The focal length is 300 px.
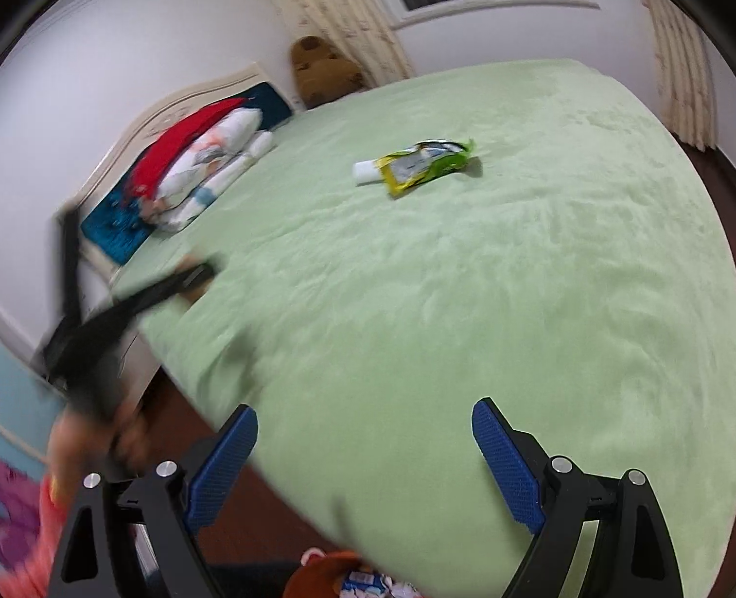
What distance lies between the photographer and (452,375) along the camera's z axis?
16.6 cm

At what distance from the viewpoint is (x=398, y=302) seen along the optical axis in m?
0.226

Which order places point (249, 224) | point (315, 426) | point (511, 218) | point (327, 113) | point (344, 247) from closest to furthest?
point (315, 426)
point (511, 218)
point (344, 247)
point (249, 224)
point (327, 113)

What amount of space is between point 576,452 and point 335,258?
0.275 m

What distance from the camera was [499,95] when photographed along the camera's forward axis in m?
0.555

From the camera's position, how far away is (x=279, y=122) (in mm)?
1817

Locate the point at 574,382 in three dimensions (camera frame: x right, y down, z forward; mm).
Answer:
(113, 43, 130)

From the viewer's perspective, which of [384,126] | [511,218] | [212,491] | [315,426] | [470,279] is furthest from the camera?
[384,126]

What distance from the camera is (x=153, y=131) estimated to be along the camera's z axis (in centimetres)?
124.9

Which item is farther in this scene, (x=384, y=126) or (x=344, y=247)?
(x=384, y=126)

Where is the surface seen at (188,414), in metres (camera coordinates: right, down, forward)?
(-0.782, 0.484, 1.053)

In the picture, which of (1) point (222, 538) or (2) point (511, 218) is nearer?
(2) point (511, 218)

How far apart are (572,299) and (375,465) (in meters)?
0.160

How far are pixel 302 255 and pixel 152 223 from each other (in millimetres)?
1434

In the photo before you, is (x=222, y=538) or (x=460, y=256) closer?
(x=460, y=256)

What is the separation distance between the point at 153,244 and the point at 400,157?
4.614ft

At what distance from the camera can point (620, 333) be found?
132 millimetres

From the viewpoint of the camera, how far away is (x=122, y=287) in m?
0.996

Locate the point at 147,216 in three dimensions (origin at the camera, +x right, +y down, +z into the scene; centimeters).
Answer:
(-110.0, -44.6, 116.3)

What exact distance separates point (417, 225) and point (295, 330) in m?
0.156

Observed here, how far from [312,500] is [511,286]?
0.637 feet

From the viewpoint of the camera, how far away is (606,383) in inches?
4.75

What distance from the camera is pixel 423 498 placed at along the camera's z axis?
0.126m
